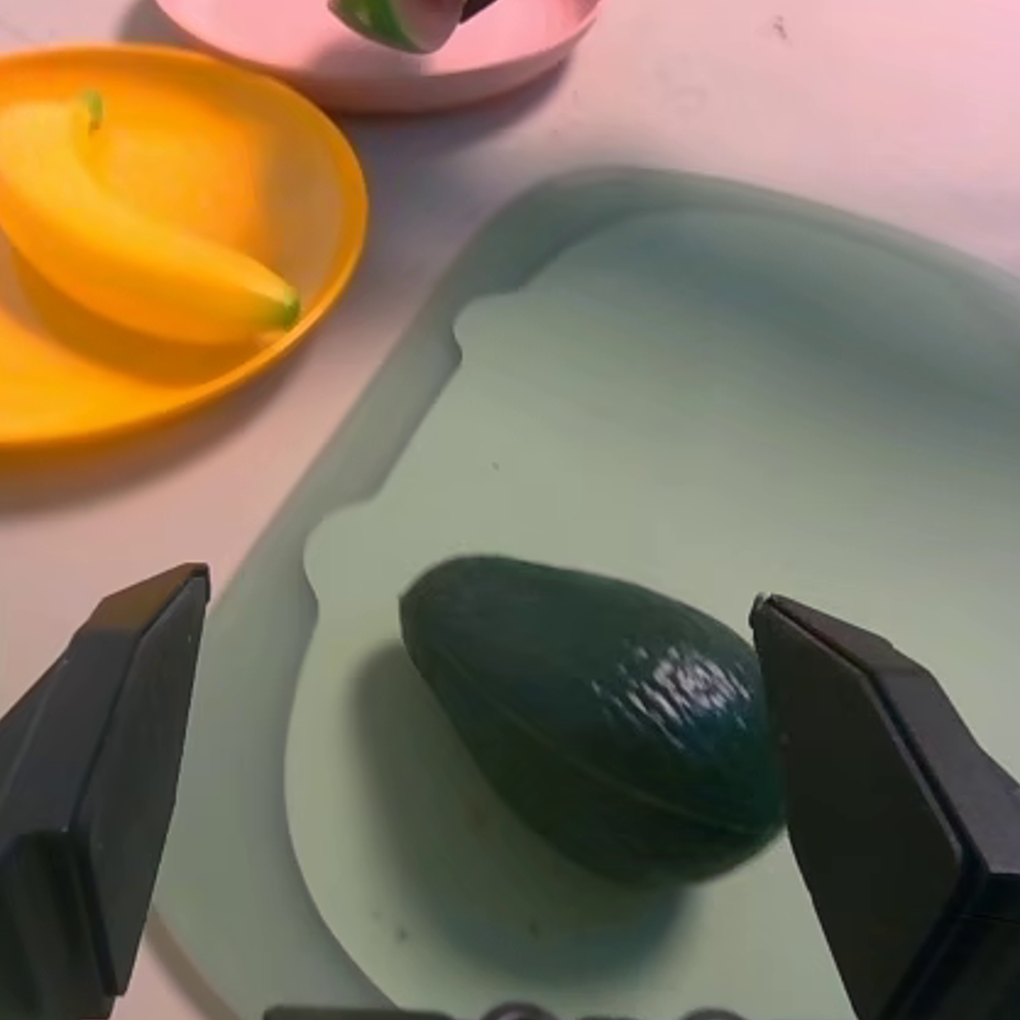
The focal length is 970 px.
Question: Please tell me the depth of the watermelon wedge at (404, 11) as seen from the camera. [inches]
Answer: 13.5 in

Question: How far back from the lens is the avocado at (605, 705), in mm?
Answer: 173 mm

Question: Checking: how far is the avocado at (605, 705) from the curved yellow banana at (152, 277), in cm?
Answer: 19.6 cm

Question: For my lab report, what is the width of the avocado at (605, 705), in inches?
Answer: 2.2 in

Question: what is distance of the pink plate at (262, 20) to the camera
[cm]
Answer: 41.2 cm

